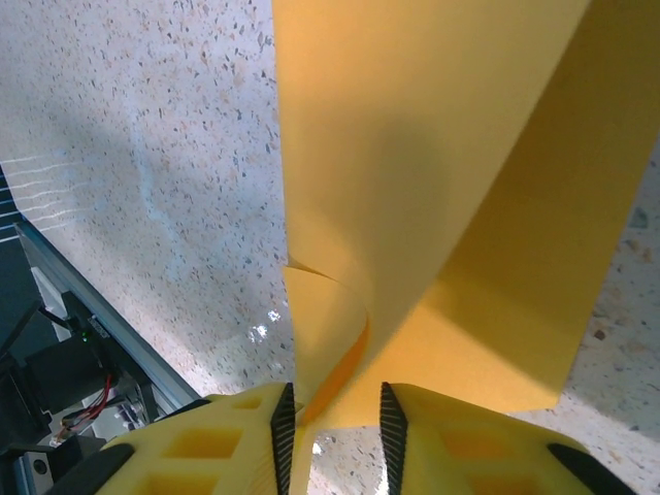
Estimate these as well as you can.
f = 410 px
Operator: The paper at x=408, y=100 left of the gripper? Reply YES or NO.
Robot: NO.
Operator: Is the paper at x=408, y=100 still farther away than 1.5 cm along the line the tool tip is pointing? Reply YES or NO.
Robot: YES.
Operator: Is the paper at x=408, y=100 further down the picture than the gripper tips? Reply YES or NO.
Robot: NO.
